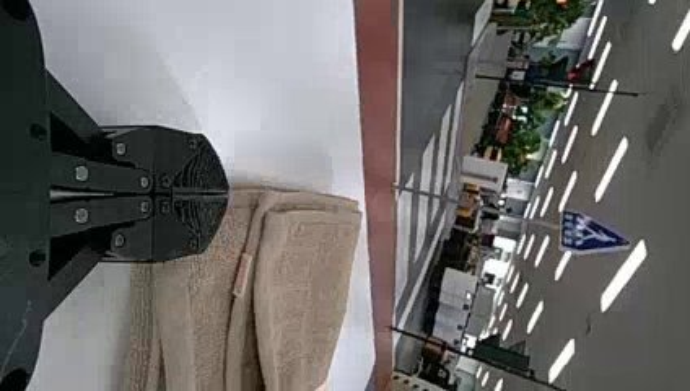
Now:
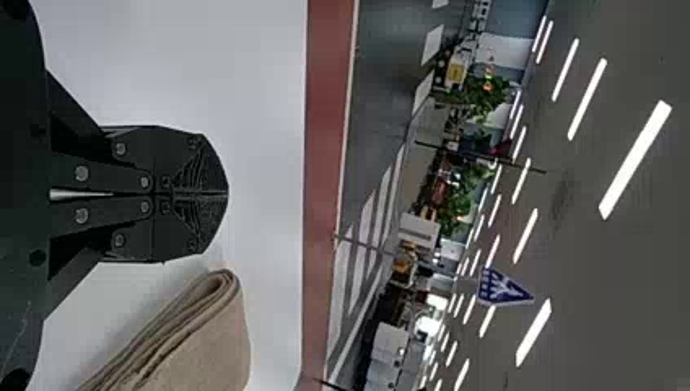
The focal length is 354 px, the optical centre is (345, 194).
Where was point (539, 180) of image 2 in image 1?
[629, 104]
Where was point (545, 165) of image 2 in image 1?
[638, 86]
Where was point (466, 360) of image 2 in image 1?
[539, 301]
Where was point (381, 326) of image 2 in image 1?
[448, 272]
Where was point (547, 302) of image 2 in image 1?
[641, 243]
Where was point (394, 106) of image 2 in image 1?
[450, 40]
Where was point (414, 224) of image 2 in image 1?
[478, 166]
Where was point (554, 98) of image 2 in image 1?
[651, 1]
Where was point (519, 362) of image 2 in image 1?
[605, 307]
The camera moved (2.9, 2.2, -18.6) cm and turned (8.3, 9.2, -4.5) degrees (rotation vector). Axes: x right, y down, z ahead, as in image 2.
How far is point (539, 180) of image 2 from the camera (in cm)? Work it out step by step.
In image 1: (629, 104)
Lens distortion: small
Corrected for the turn = (629, 104) rotated by (-8.3, -9.2, 4.5) degrees = (545, 181)
Parallax in x = 545 − 539 = 6 px, too small to triangulate
Depth by eye ≈ 705.8 cm
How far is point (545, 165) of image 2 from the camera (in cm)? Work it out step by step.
In image 1: (638, 86)
Lens distortion: small
Corrected for the turn = (638, 86) rotated by (-8.3, -9.2, 4.5) degrees = (551, 166)
Parallax in x = 551 − 545 = 6 px, too small to triangulate
Depth by eye ≈ 691.7 cm
